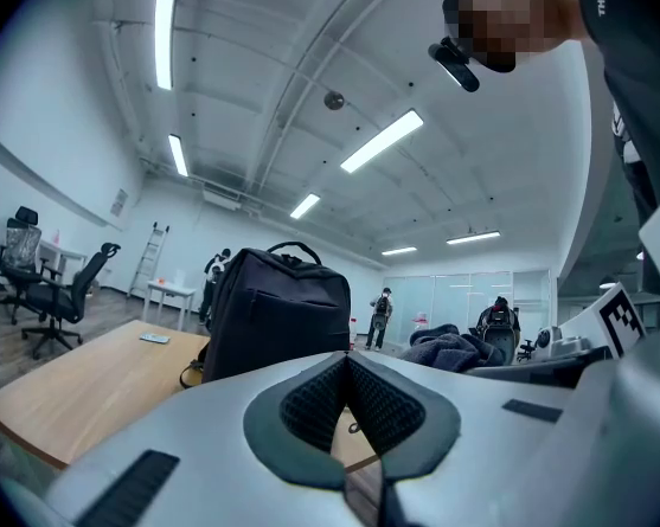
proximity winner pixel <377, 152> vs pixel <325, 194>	pixel <377, 152>
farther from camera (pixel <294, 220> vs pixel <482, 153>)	pixel <294, 220>
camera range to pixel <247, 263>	37 cm
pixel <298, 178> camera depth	398 cm
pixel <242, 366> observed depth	27 cm
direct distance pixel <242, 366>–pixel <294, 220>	496 cm
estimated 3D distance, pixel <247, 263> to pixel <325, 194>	446 cm
